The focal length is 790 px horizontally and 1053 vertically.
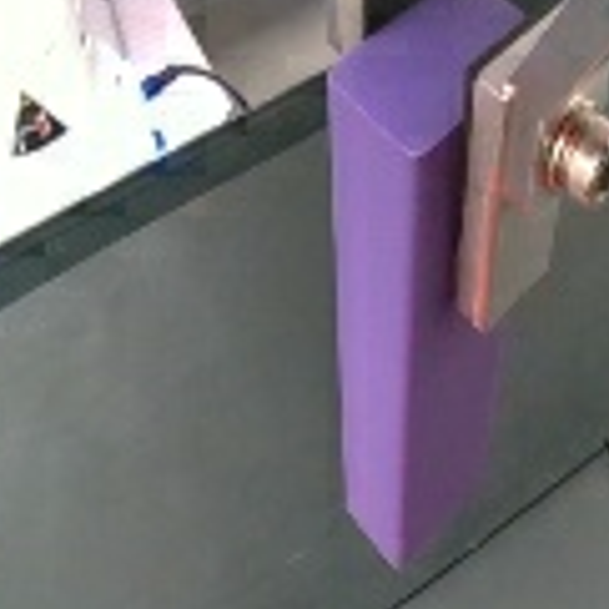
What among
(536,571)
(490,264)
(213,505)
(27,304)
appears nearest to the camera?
(490,264)

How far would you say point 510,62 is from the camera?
117 mm

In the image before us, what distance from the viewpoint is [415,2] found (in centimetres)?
14.9

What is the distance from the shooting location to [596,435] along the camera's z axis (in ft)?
1.606

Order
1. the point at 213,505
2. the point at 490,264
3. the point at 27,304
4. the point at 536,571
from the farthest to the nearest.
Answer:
the point at 536,571 > the point at 213,505 > the point at 27,304 > the point at 490,264

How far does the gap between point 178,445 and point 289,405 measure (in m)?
0.060

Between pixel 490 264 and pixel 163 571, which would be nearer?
pixel 490 264

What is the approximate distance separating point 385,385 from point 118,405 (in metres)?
0.268

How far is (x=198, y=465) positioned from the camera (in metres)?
0.421

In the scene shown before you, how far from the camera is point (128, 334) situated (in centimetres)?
40.8

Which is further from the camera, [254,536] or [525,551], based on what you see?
[525,551]

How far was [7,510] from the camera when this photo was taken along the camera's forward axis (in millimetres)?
399

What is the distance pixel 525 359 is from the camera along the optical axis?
465mm

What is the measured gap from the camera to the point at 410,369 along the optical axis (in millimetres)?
158

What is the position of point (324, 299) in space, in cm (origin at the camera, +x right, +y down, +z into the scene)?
(1.2, -0.2, 43.3)

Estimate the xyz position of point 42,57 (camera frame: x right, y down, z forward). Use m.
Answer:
(-0.162, -0.115, 0.521)

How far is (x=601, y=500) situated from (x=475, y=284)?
1.269 ft

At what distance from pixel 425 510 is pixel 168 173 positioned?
269 mm

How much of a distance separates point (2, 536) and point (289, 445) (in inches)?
5.77

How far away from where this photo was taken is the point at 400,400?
164 mm

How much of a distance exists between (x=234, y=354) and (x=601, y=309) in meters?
0.230

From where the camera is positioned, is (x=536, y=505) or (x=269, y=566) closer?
(x=269, y=566)

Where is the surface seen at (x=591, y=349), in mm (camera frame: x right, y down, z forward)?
(180, 21, 479)
